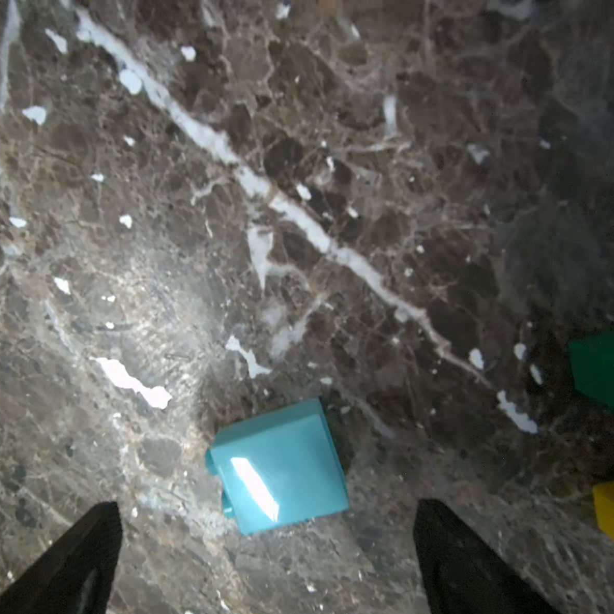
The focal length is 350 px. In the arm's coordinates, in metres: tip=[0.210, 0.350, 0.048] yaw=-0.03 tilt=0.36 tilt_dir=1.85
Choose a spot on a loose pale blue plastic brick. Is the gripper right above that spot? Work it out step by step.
Loose pale blue plastic brick: at (278, 465)
Spot straight below the gripper: (269, 480)
Offset right in the picture ≈ 0.003 m
Offset up in the picture ≈ 0.005 m
Picture right, in the arm's axes = (cos(yaw), sin(yaw)) = (cos(-0.03), sin(-0.03)) = (1.000, -0.030)
Picture up, in the arm's axes = (-sin(yaw), cos(yaw)) = (0.030, 1.000)
Move = offset right × picture right + offset up × picture up = 0.003 × (1.000, -0.030) + 0.005 × (0.030, 1.000) = (0.003, 0.005) m
Goal = tip + move = (0.210, 0.350) + (0.003, 0.005) = (0.213, 0.355) m
Length of the move = √(0.003² + 0.005²) = 0.006 m
Lined up (within 0.02 m)? 0.006 < 0.02, so yes
